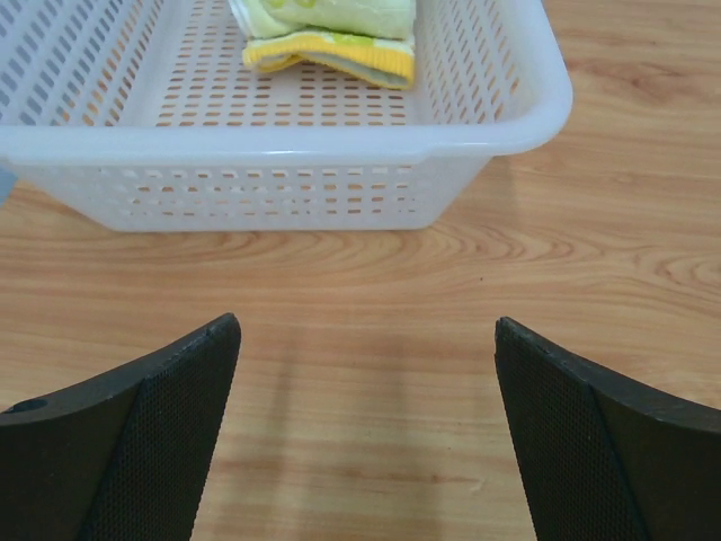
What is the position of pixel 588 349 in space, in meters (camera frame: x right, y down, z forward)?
(0.114, 0.039, 0.226)

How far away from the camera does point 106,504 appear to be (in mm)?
76

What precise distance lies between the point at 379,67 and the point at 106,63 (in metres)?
0.17

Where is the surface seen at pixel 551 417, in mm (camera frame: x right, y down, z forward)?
(44, 34, 104)

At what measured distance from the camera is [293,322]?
0.754 ft

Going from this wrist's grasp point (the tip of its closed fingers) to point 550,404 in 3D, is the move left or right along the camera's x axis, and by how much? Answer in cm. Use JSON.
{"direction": "right", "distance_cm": 4.5}

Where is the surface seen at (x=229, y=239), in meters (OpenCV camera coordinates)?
(-0.081, -0.020, 0.255)

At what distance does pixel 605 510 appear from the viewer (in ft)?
0.26

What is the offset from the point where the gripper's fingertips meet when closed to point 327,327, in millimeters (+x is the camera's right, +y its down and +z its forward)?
(-20, 7, 80)

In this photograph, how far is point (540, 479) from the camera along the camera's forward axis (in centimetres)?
11.0

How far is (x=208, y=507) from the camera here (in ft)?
0.60

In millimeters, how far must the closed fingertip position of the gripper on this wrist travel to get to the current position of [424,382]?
79

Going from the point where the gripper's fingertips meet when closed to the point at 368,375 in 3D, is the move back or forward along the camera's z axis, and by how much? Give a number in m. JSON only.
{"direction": "forward", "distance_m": 0.067}

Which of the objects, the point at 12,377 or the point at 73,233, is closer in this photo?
the point at 12,377

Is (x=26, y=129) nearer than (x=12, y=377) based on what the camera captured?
Yes

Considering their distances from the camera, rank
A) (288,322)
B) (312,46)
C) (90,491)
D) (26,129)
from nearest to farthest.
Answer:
(90,491)
(26,129)
(288,322)
(312,46)

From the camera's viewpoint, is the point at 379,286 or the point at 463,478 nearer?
the point at 463,478

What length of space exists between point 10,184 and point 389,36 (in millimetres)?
262

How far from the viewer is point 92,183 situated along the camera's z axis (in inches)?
7.30

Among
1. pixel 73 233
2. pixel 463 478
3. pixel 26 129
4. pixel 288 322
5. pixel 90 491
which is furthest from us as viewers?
pixel 73 233

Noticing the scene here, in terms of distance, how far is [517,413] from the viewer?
0.412 feet

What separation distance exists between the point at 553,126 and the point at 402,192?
0.07 meters

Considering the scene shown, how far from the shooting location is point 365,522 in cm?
18.3

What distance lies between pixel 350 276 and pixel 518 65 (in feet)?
0.43

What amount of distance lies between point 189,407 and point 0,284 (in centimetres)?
20.1

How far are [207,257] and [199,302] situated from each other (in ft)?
0.09

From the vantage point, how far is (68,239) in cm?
25.2
